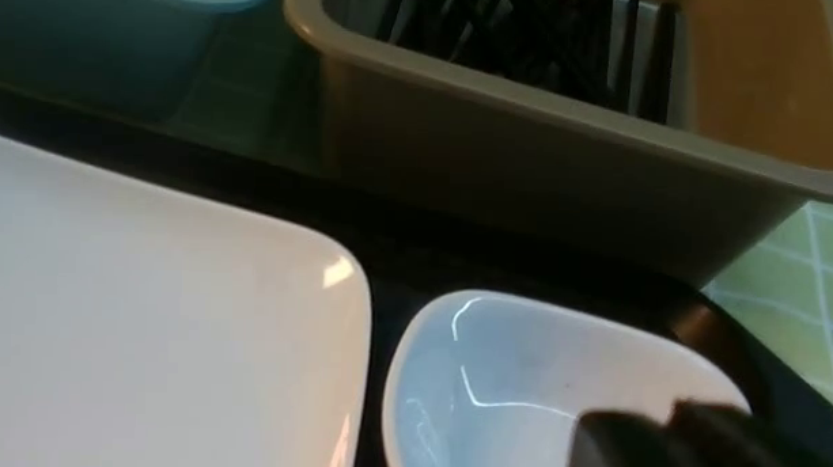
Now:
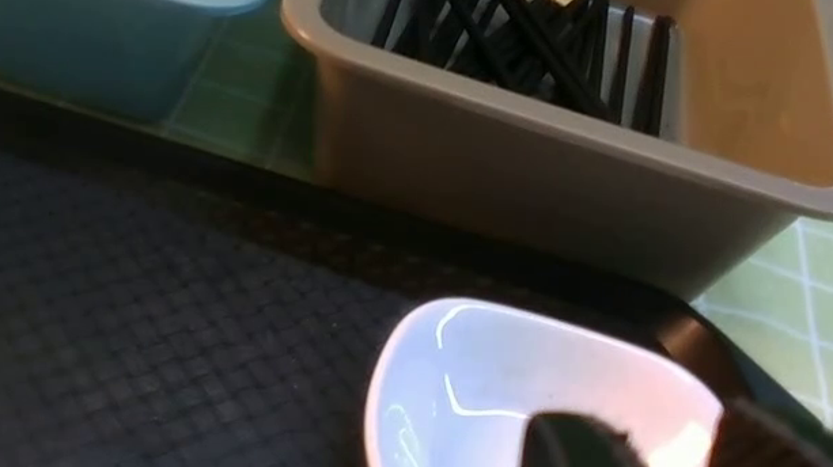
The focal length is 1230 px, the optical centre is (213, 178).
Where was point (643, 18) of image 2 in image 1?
[648, 5]
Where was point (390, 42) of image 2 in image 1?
[394, 35]
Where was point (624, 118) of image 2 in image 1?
[630, 106]
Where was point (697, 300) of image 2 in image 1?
[708, 287]
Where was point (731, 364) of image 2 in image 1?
[746, 351]
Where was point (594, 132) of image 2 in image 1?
[599, 120]
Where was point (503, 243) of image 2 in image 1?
[512, 233]
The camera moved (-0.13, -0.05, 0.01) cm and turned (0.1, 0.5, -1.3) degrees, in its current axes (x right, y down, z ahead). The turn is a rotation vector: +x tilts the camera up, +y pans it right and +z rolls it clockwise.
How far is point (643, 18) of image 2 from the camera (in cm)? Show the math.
In image 1: (648, 5)
Lens distortion: small
With the camera's turn undone = (648, 5) rotated by (-0.1, -0.5, 1.3) degrees = (640, 17)
Parallax in x = 640 - 643 = -3 px, too small to triangulate
Estimated depth: about 70.2 cm
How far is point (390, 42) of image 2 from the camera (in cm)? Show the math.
In image 1: (394, 35)
Lens distortion: small
With the camera's turn undone = (394, 35) rotated by (-0.1, -0.5, 1.3) degrees = (386, 41)
Parallax in x = 386 - 390 = -4 px, too small to triangulate
Estimated depth: about 63.6 cm
